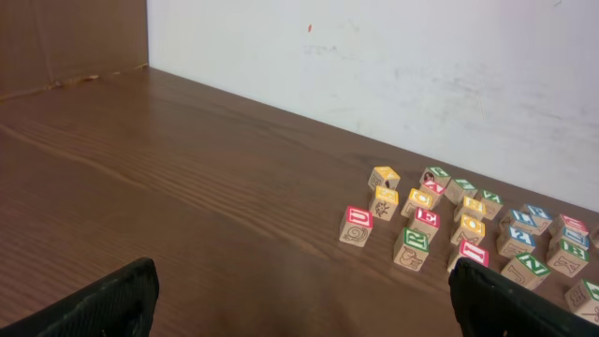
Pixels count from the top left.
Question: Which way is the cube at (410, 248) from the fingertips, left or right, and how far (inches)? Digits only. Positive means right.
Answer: +4.6

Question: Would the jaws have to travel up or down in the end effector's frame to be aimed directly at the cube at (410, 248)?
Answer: down

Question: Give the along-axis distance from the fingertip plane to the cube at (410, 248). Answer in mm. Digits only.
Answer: 182

